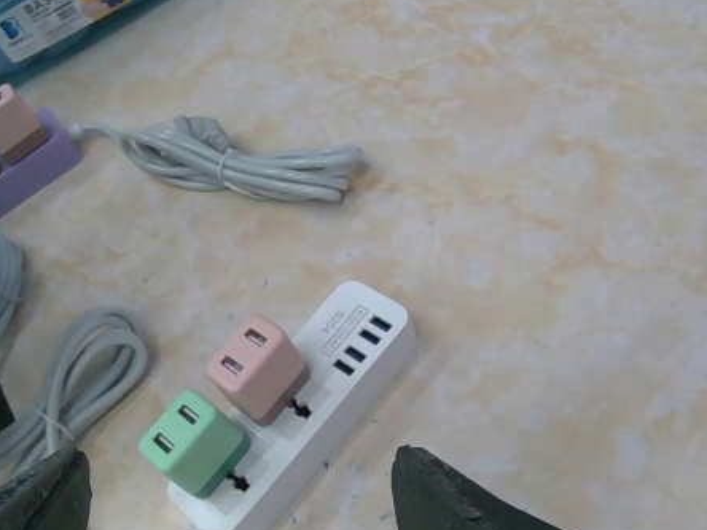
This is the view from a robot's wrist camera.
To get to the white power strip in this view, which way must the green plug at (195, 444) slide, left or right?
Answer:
right
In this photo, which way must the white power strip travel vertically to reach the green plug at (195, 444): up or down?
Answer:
down
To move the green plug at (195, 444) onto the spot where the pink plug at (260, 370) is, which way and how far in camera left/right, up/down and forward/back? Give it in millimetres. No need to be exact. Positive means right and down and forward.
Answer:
31, -35, 6
